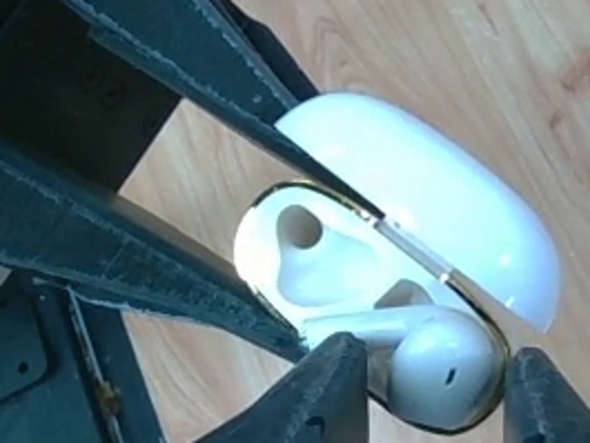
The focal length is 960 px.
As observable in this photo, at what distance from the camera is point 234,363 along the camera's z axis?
0.516 m

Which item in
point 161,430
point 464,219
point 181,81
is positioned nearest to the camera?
point 464,219

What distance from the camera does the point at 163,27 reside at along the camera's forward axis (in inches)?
6.29

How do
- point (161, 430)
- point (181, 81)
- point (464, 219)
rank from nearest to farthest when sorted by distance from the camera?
point (464, 219)
point (181, 81)
point (161, 430)

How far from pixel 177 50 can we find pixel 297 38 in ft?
1.292

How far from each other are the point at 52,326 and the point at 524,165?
0.276 meters

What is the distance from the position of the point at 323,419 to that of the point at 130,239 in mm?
62

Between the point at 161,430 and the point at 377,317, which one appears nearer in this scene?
the point at 377,317

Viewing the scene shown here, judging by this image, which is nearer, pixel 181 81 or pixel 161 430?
pixel 181 81

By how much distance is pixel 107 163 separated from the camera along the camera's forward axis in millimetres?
215

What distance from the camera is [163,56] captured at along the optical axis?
0.160 m

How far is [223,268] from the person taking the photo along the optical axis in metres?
0.172

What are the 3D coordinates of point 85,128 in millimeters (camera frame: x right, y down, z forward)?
(-41, -19, 204)

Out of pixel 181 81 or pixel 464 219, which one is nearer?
pixel 464 219

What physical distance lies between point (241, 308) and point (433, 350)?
3.7 cm

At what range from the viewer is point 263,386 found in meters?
0.507

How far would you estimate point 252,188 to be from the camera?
0.536m

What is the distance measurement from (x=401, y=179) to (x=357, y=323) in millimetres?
28

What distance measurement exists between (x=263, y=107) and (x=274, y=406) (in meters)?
0.062

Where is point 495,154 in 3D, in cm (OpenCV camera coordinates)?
(10.4, -3.5, 48.7)

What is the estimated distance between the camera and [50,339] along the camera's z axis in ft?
1.832

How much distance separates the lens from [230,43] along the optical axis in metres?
0.162

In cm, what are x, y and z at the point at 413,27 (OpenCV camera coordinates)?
(6.5, -10.6, 52.1)
